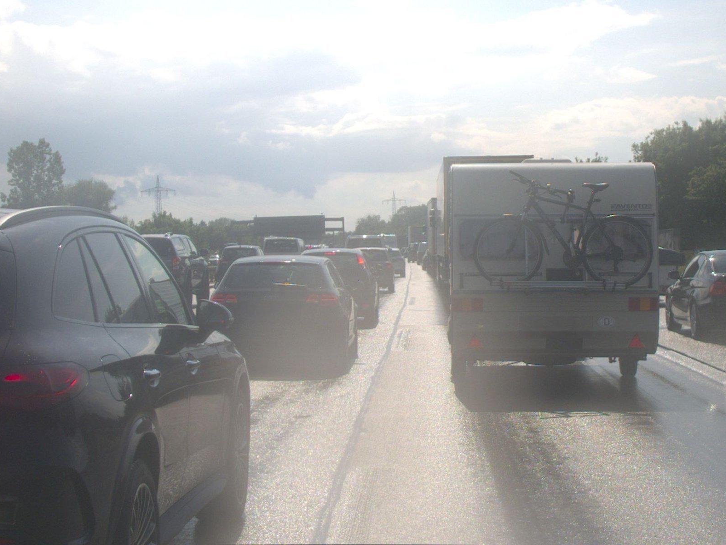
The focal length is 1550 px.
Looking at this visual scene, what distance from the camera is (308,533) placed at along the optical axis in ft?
27.0

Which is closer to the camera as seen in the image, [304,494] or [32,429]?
[32,429]

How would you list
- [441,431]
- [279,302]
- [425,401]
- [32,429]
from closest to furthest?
[32,429] < [441,431] < [425,401] < [279,302]

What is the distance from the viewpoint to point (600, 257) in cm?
1553

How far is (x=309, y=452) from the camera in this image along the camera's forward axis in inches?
450

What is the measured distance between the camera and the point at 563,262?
625 inches

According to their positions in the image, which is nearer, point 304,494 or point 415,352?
point 304,494

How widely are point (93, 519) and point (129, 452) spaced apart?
48 centimetres

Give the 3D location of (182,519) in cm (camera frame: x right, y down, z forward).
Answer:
(-78, 106, 670)

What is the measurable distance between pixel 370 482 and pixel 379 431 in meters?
2.54

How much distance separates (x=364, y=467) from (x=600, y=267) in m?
5.89

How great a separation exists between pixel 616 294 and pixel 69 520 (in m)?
11.6

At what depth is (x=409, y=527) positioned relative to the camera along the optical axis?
26.8ft

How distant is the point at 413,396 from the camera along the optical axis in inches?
618

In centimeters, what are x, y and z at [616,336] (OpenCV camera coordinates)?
(258, 64, 1584)

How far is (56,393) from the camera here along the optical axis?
16.1 feet

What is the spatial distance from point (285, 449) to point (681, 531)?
4.07m

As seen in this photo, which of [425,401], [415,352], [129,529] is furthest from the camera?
[415,352]

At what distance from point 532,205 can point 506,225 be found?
1.77ft

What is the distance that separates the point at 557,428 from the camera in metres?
15.9

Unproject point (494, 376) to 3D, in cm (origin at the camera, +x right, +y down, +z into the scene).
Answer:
(136, 107, 1611)

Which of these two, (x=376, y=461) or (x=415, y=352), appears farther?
(x=415, y=352)

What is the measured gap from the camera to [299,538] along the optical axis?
8.03m
